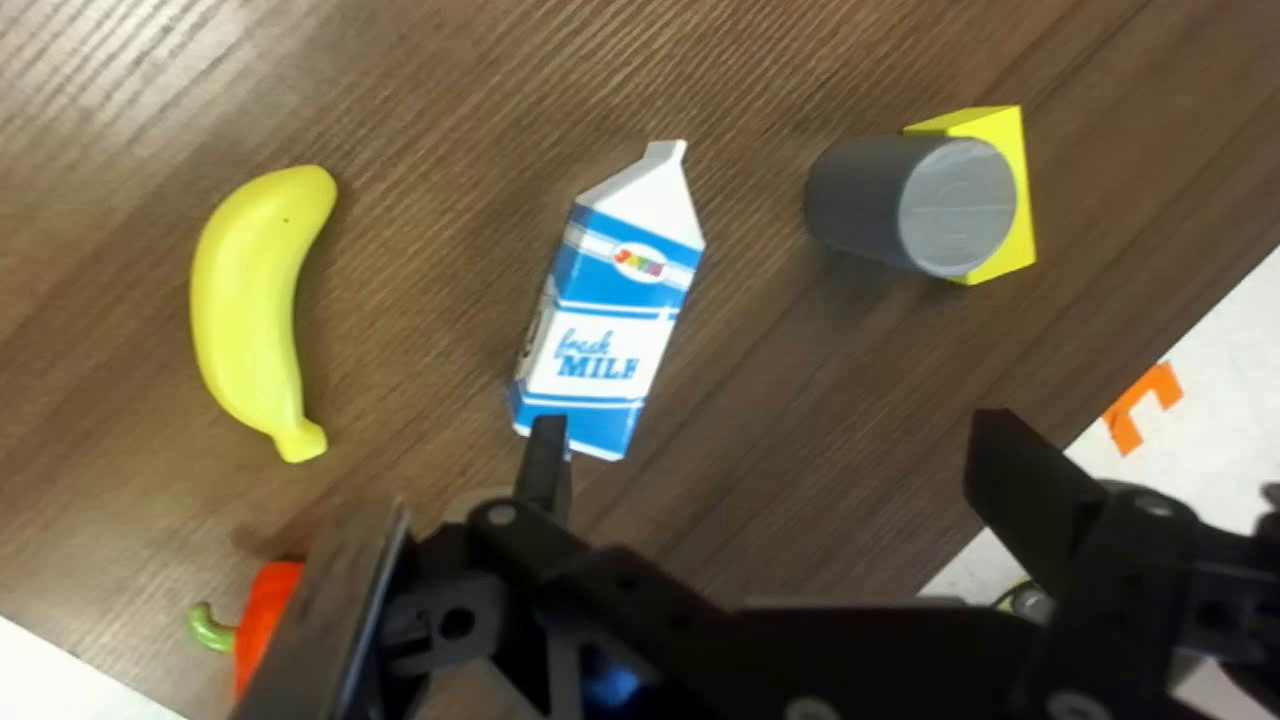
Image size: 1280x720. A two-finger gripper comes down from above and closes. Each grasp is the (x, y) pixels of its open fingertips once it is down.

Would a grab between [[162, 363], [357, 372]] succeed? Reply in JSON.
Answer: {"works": true}

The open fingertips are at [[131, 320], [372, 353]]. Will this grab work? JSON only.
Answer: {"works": true}

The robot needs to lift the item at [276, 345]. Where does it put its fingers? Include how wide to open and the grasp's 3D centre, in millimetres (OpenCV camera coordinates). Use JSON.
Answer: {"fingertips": [[167, 301], [333, 314]], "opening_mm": 50, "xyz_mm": [-129, -18, 244]}

